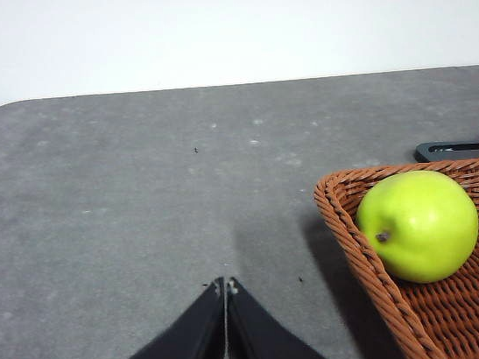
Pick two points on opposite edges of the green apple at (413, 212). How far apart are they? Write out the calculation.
Physical size ~ 7.1 cm
Opposite edges: (389, 176), (454, 272)
Apparent size = sqrt((454 - 389)**2 + (272 - 176)**2) = 116 px
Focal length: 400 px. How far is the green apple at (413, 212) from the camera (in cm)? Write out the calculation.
Depth = focal length * physical size / apparent size = 400 * 7.1 / 116 = 24.5 cm
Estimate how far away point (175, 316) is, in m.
0.28
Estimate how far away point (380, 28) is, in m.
0.69
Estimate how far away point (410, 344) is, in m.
0.18
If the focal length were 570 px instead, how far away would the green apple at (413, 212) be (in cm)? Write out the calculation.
Depth = focal length * physical size / apparent size = 570 * 7.1 / 116 = 34.9 cm
